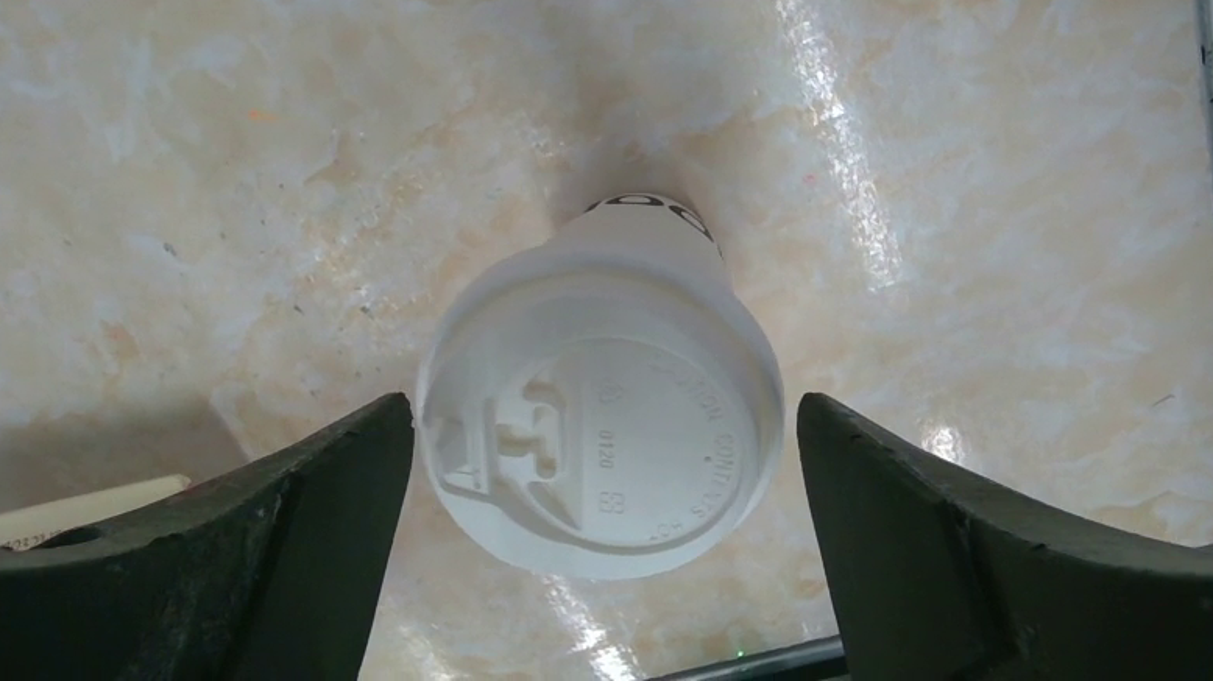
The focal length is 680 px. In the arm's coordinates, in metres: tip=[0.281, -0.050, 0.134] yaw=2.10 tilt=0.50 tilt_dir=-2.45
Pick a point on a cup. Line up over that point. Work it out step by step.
Cup: at (601, 409)
Spot straight below the gripper: (604, 404)
Offset right in the image ≈ -0.001 m
Offset up in the image ≈ -0.002 m
Image right, in the arm's axes = (cos(yaw), sin(yaw)) = (cos(2.10), sin(2.10)) = (-0.505, 0.863)
Image up, in the arm's axes = (-sin(yaw), cos(yaw)) = (-0.863, -0.505)
Move = offset right · image right + offset up · image up = -0.001 · (-0.505, 0.863) + (-0.002) · (-0.863, -0.505) = (0.002, 0.000) m
Goal = tip + move = (0.281, -0.050) + (0.002, 0.000) = (0.283, -0.050) m
Distance to move = √(0.002² + 0.000²) = 0.002 m
Lined up before moving (within 0.02 m)? 0.002 < 0.02, so yes
